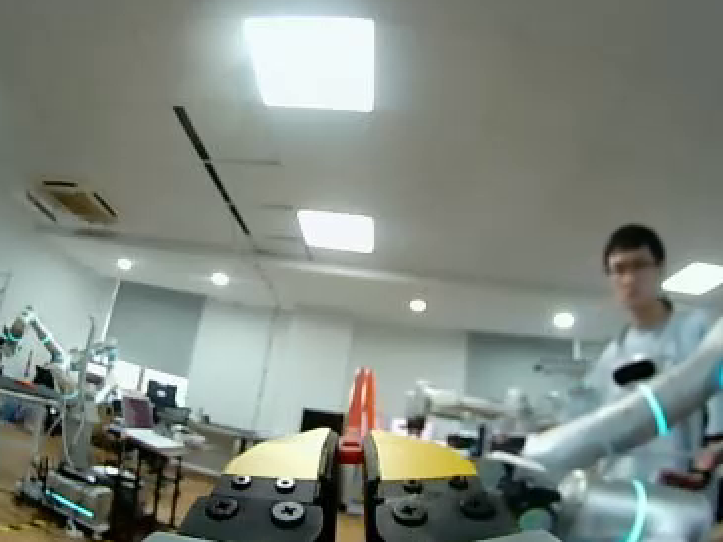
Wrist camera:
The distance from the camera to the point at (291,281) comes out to fifteen feet.
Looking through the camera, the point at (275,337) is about seventeen feet away.
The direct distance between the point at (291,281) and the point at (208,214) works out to four feet.
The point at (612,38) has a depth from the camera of five feet.
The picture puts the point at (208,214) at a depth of twelve feet.
